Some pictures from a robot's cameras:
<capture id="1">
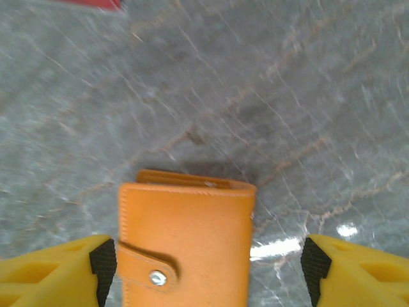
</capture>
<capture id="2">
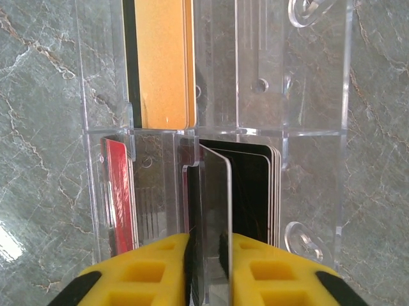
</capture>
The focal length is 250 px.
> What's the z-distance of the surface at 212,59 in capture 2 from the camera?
168 millimetres
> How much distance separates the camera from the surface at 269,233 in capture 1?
150 millimetres
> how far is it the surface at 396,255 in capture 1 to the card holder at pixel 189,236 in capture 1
117 millimetres
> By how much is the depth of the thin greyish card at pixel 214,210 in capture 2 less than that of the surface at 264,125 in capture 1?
59 millimetres
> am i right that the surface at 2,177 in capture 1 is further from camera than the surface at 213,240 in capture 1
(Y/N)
Y
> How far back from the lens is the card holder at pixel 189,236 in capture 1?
140 millimetres
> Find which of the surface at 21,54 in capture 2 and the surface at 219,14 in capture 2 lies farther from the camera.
the surface at 219,14 in capture 2
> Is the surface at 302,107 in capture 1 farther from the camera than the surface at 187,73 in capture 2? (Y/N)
Y
